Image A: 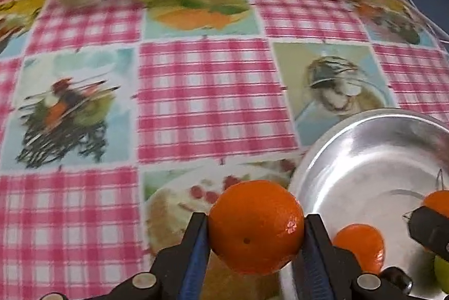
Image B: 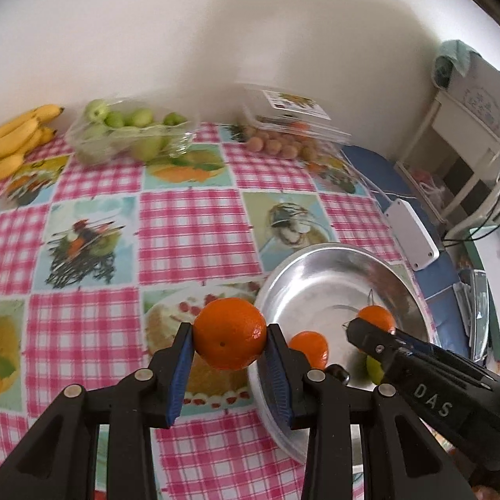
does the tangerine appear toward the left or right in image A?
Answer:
right
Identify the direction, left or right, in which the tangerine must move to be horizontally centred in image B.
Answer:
left
